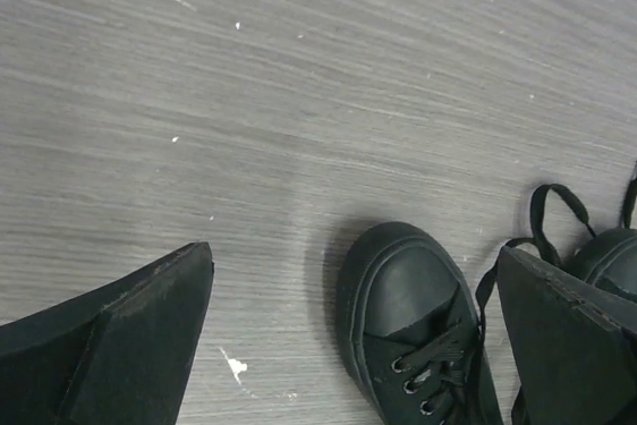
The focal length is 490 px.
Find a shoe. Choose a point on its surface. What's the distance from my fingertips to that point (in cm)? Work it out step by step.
Where the fingertips would meet: at (351, 254), depth: about 14.9 cm
Shoe: at (409, 325), depth: about 26.6 cm
Forward = object depth - fingertip depth = 26.6 - 14.9 = 11.7 cm
Right of the fingertips: about 2.9 cm
Down from the fingertips: about 5.3 cm
Total distance = sqrt(forward^2 + right^2 + down^2) = sqrt(11.7^2 + 2.9^2 + 5.3^2) = 13.2 cm
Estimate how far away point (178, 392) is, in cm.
12.3
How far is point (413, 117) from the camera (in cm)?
32.5
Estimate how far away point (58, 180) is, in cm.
23.1
